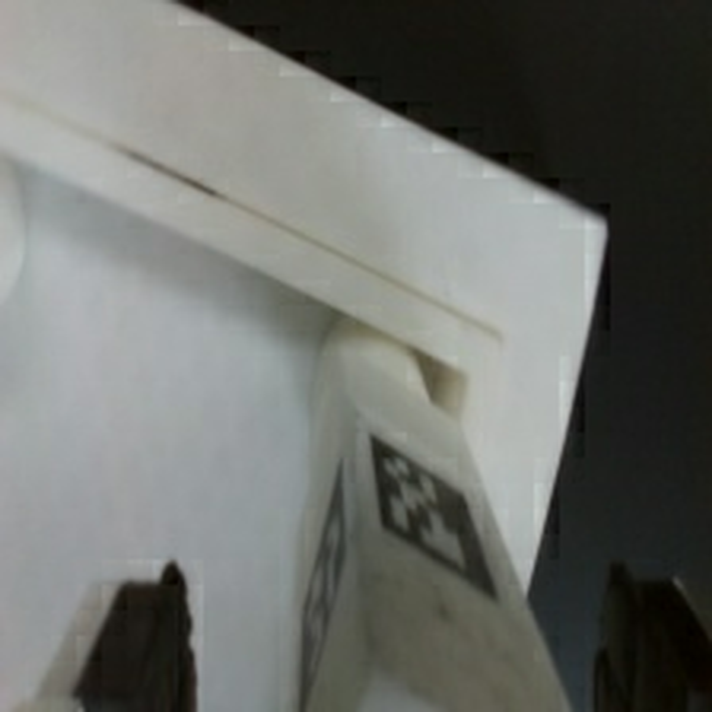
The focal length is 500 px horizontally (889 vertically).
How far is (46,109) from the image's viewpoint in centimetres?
11.1

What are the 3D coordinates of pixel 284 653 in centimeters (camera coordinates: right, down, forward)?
(-2.5, 5.5, 16.4)

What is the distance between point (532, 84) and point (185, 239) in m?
0.101

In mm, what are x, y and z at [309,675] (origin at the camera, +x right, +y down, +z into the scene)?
(-8, 29, 80)

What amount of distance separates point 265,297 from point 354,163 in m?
0.043

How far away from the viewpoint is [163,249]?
142 millimetres

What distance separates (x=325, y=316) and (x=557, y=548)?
88 mm

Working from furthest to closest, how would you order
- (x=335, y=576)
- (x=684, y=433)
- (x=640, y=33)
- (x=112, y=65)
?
(x=684, y=433), (x=640, y=33), (x=112, y=65), (x=335, y=576)

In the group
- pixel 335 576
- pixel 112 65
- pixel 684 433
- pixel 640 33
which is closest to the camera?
pixel 335 576

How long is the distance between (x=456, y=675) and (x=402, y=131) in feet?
0.243

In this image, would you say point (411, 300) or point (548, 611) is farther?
point (548, 611)

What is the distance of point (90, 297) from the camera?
0.143 meters

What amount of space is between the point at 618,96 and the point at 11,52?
0.505ft

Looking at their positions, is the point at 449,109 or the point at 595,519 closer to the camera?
the point at 449,109

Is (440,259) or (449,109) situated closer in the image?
(440,259)

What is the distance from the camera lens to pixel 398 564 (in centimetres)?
7.2

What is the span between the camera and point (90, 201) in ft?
0.455

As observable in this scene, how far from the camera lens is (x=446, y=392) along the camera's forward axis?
0.128 meters

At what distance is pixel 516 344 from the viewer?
0.409ft

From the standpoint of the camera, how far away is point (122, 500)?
15.3cm

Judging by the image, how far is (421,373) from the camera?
130mm

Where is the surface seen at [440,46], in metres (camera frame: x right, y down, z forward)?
(0.022, -0.047, 0.139)

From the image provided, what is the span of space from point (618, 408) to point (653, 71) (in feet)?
0.188
